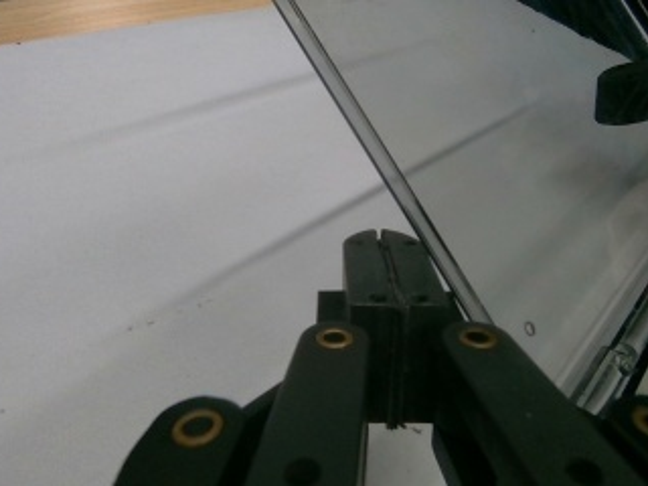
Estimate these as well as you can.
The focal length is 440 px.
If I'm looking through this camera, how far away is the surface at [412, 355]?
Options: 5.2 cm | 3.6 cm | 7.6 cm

7.6 cm

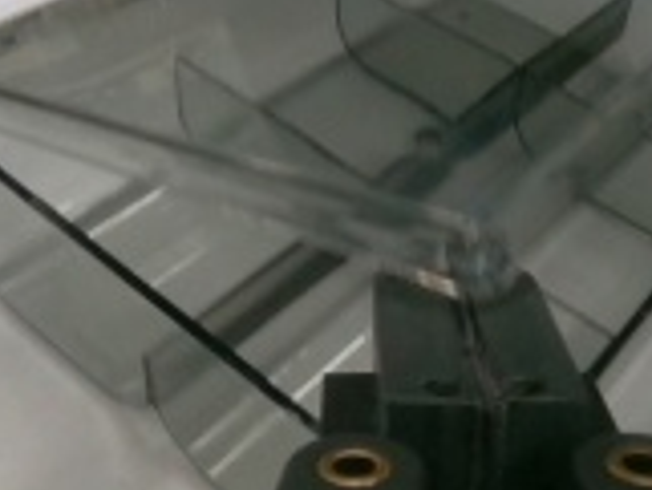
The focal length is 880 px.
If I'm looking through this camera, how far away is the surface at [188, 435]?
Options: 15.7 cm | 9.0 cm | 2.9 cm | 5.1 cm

15.7 cm

